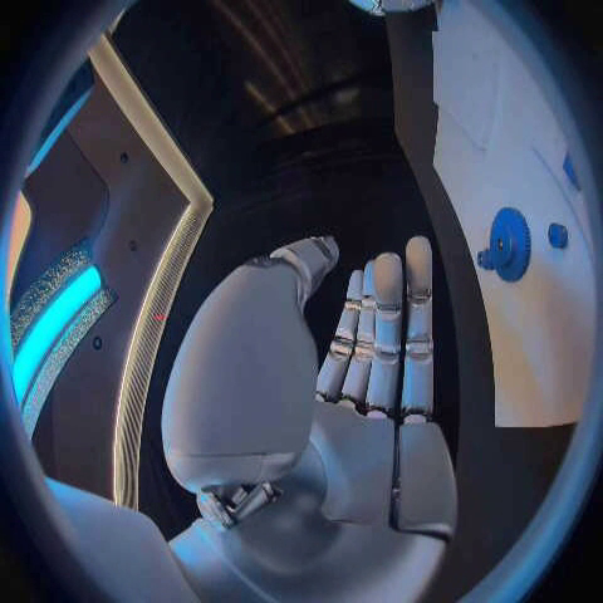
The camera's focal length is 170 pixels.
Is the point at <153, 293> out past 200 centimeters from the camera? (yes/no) no
